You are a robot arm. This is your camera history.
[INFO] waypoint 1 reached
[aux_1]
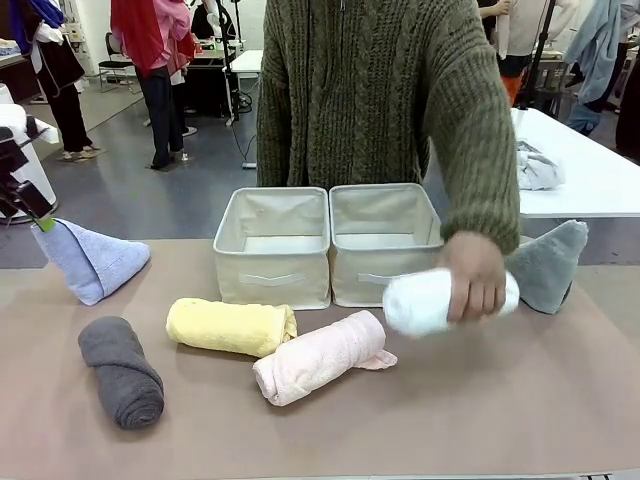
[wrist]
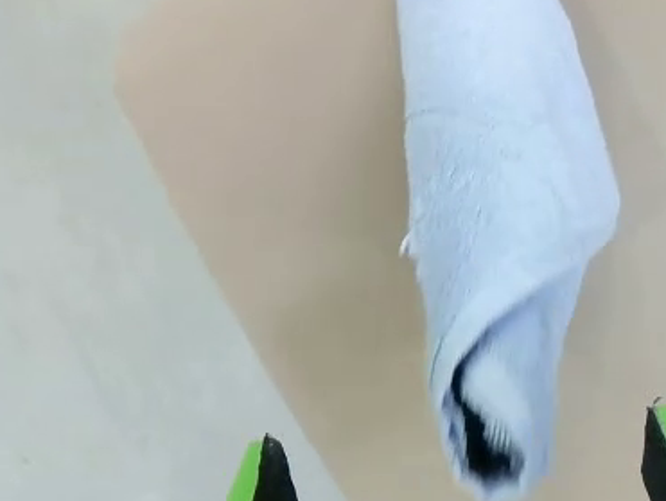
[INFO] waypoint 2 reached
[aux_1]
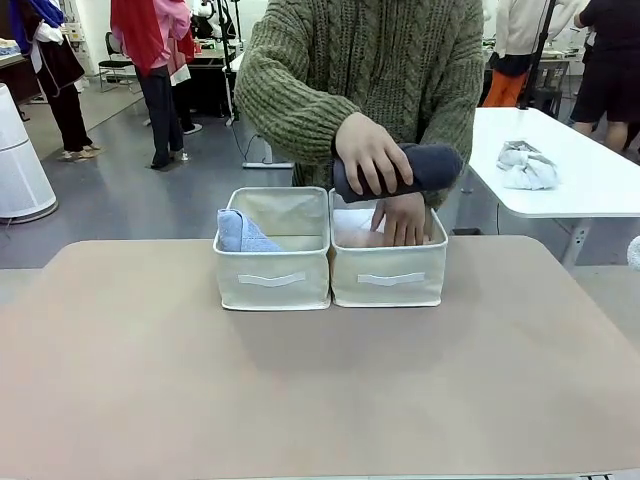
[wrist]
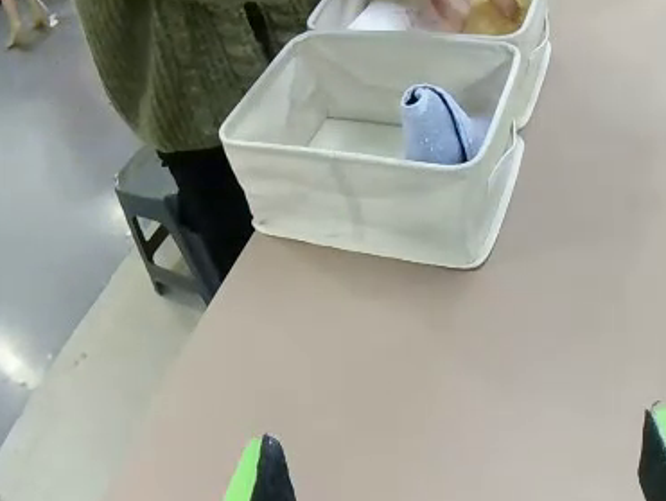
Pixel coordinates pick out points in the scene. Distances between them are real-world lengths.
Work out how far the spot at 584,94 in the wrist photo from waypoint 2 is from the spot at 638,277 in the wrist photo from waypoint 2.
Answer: approx. 312 mm
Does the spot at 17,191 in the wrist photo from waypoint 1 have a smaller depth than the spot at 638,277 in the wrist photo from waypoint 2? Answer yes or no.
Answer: no
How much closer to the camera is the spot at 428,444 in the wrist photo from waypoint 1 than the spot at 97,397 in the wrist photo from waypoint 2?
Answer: 1365 mm
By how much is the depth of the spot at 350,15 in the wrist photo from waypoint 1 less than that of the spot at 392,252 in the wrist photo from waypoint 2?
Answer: 356 mm
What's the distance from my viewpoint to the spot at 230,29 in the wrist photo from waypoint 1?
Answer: approx. 342 mm
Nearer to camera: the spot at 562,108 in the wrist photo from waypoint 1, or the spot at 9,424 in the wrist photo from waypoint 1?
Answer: the spot at 562,108 in the wrist photo from waypoint 1
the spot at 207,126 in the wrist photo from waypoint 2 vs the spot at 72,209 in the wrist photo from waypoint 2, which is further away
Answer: the spot at 72,209 in the wrist photo from waypoint 2
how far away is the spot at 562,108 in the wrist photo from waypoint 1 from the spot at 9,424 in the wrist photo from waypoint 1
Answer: approx. 1686 mm
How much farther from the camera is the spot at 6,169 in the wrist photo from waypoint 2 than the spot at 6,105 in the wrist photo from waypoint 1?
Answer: 1218 mm
